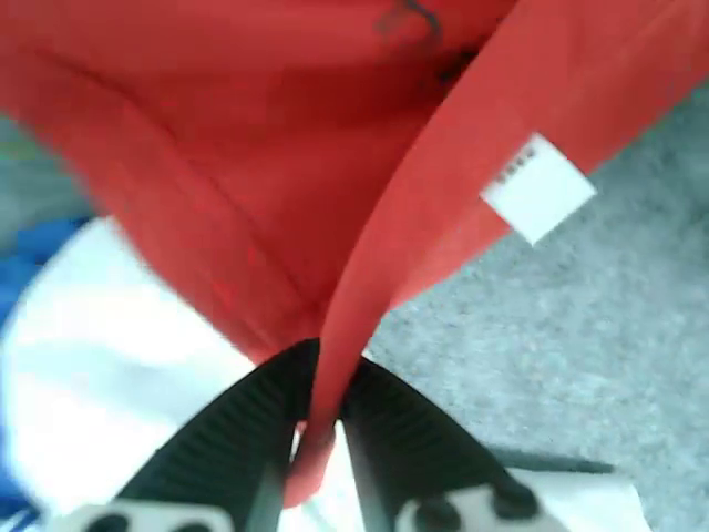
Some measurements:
What's the distance from my viewpoint to the surface at <22, 407>? (Unit: cm) Answer in a sentence.
Along the camera's viewing axis, the surface at <22, 407> is 13.2cm out.
Estimate the distance that separates the red shirt at <277, 165> and the surface at <22, 407>. (Unit: cm) Answer in a sentence.
The 3D distance between the red shirt at <277, 165> and the surface at <22, 407> comes to 9.3cm.
please estimate depth for the surface at <316, 32>
(Unit: cm) Answer in a sentence.
Along the camera's viewing axis, the surface at <316, 32> is 12.0cm out.
Next: the red shirt at <277, 165> or the surface at <577, 225>, which is closer to the camera? Answer in a sentence.
Of the two, the red shirt at <277, 165> and the surface at <577, 225>, the one nearest the camera is the red shirt at <277, 165>.
